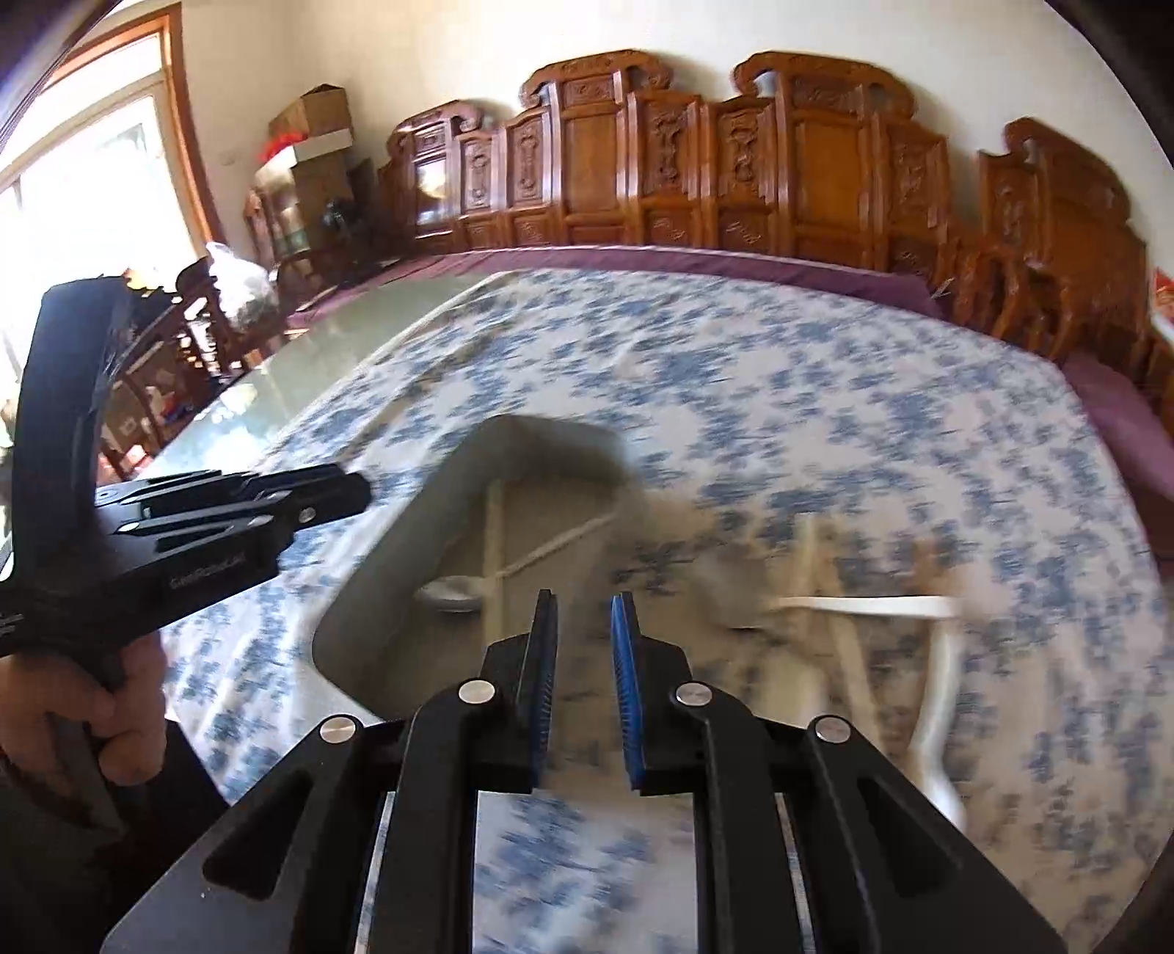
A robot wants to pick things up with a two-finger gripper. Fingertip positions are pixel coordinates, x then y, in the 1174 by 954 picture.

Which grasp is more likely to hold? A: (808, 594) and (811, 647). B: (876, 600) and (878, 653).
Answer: B

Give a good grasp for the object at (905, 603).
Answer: [[838, 663], [903, 587]]

